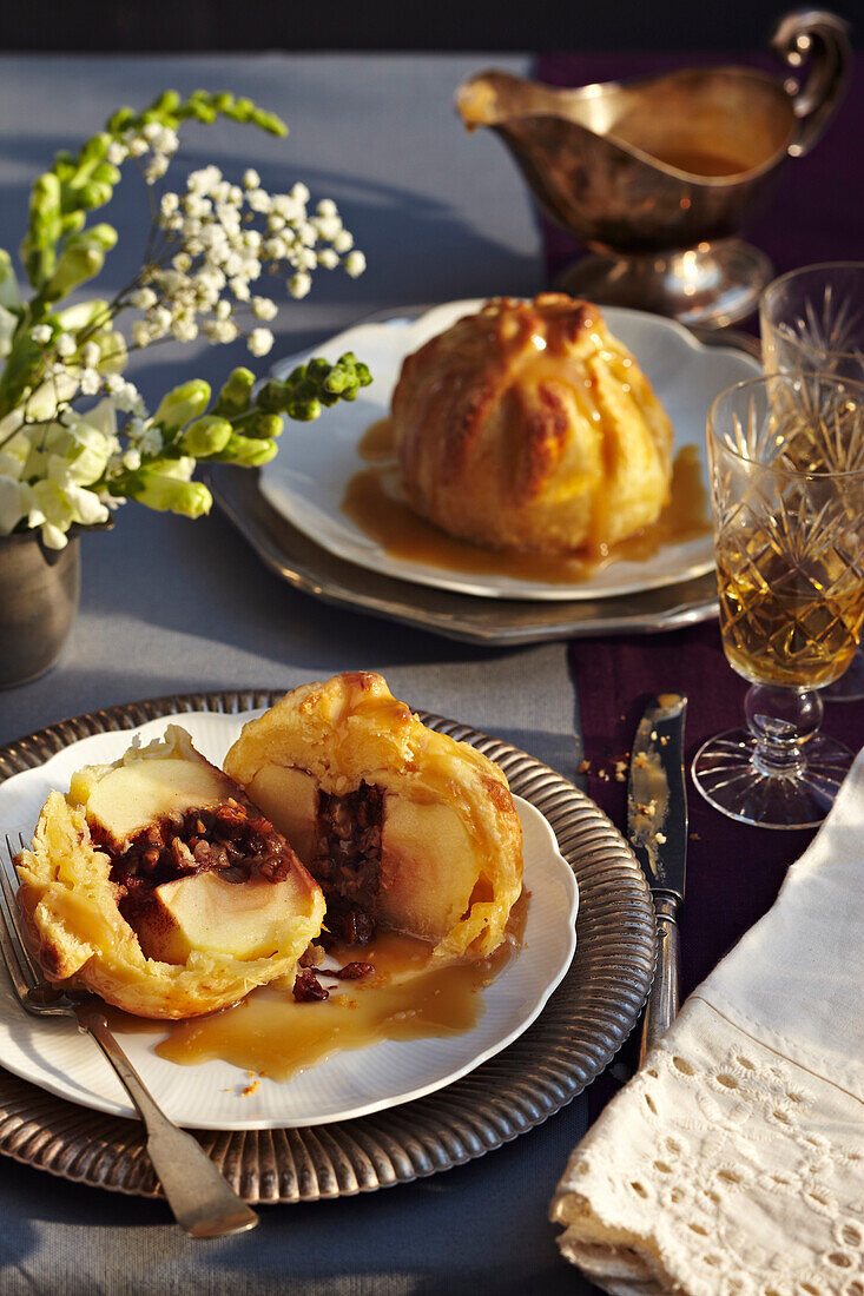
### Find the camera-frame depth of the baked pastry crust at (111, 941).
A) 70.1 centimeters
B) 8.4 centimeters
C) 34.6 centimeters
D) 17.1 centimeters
A)

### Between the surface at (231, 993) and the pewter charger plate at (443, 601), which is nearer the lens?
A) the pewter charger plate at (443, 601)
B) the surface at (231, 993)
B)

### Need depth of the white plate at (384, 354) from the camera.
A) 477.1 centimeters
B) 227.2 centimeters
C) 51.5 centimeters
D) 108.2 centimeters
D)

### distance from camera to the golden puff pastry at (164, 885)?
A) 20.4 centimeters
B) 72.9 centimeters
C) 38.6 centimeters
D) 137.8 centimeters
B)

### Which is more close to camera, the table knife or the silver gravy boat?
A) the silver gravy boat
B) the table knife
B)

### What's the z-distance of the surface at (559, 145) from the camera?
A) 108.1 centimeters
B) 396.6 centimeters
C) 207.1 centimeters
A)

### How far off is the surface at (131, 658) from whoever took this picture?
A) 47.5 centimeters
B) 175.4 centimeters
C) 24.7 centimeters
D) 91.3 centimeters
D)

